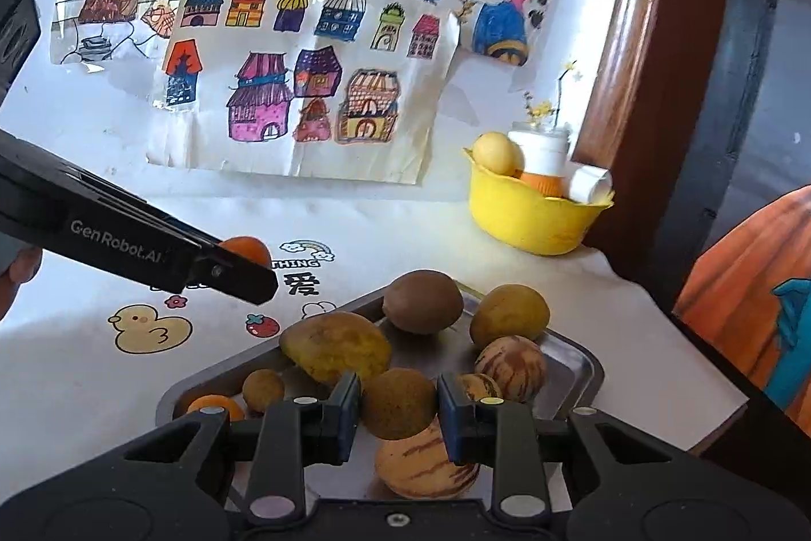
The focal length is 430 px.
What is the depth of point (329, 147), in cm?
52.0
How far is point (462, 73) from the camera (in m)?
0.541
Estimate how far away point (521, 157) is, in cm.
49.7
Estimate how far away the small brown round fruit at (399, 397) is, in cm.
14.3
